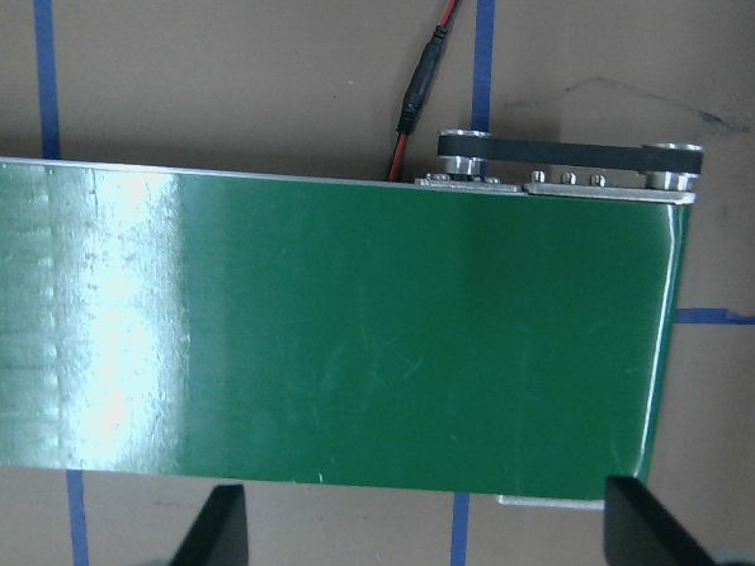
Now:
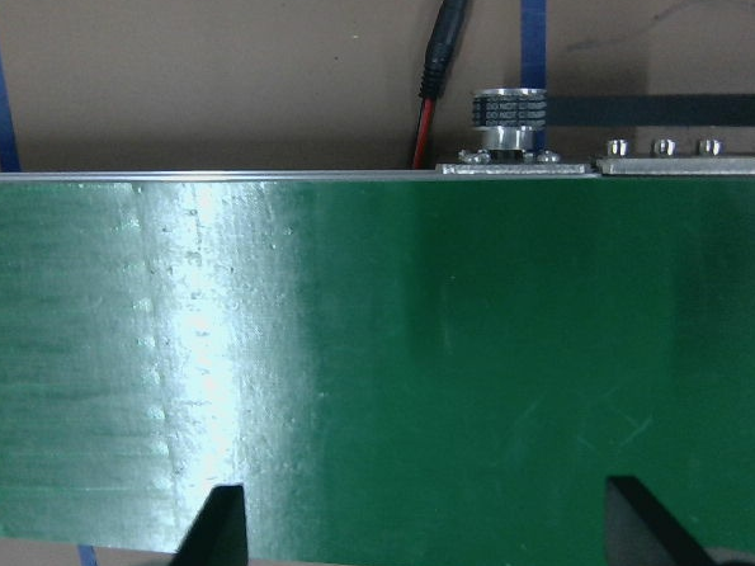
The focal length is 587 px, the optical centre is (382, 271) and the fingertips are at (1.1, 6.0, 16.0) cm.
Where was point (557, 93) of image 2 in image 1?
[498, 136]
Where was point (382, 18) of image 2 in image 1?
[372, 71]
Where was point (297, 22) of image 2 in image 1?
[307, 67]
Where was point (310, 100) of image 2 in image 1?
[312, 126]
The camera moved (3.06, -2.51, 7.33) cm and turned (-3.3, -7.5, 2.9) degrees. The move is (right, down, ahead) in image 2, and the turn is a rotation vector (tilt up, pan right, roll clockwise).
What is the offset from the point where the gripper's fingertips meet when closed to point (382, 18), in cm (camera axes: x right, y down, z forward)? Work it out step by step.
Match in image 1: (372, 71)
Lens distortion: small
Without the rotation = (372, 71) rotated by (3.3, 7.5, -2.9) degrees = (438, 30)
Parallax in x = 438 - 382 = 56 px
Pixels from centre = 438 - 382 = 56 px
Depth = (focal length * move right - pixels from centre * move ahead) / parallax = (587 * 3.06 - 56 * 7.33) / 56 = (1796.22 - 410.48) / 56 = 1385.74 / 56 = 24.7 cm
Right of the camera = (x - centre x) * depth / focal length = (382 - 382) * 24.7 / 587 = 0.0 cm
Down from the camera = (y - centre y) * depth / focal length = (18 - 271) * 24.7 / 587 = -10.6 cm
From the fingertips = (right, down, depth) - fingertips = (0.0, -10.6, 24.7) - (1.1, 6.0, 16.0) = (-1.1, -16.6, 8.7) cm
Would closing now pinch that exact spot? no
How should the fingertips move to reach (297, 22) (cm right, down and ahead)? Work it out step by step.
Match in image 1: (307, 67)
Lens distortion: small
Without the rotation = (307, 67) rotated by (3.3, 7.5, -2.9) degrees = (372, 33)
Parallax in x = 372 - 297 = 75 px
Pixels from centre = 372 - 382 = -10 px
Depth = (focal length * move right - pixels from centre * move ahead) / parallax = (587 * 3.06 - (-10) * 7.33) / 75 = (1796.22 - (-73.3)) / 75 = 1869.52 / 75 = 24.9 cm
Right of the camera = (x - centre x) * depth / focal length = (297 - 382) * 24.9 / 587 = -3.6 cm
Down from the camera = (y - centre y) * depth / focal length = (22 - 271) * 24.9 / 587 = -10.6 cm
From the fingertips = (right, down, depth) - fingertips = (-3.6, -10.6, 24.9) - (1.1, 6.0, 16.0) = (-4.7, -16.6, 8.9) cm
Would closing now pinch that exact spot? no
